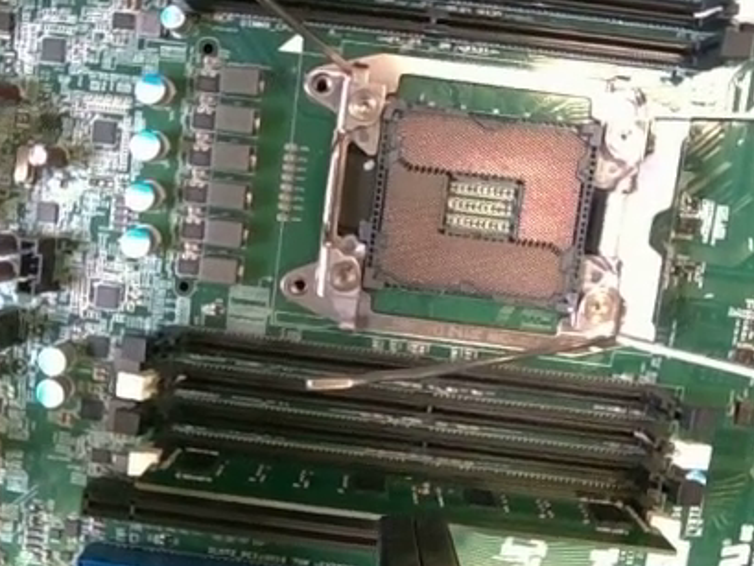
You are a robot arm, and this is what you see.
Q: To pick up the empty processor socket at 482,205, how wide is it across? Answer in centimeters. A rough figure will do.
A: Best guess: 6 centimeters.
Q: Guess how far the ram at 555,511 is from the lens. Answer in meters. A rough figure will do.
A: It's about 0.19 meters away.
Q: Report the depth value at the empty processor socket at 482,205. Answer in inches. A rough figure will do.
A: 8 inches.
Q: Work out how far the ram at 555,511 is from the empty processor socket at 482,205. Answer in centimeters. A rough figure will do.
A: It's about 8 centimeters.
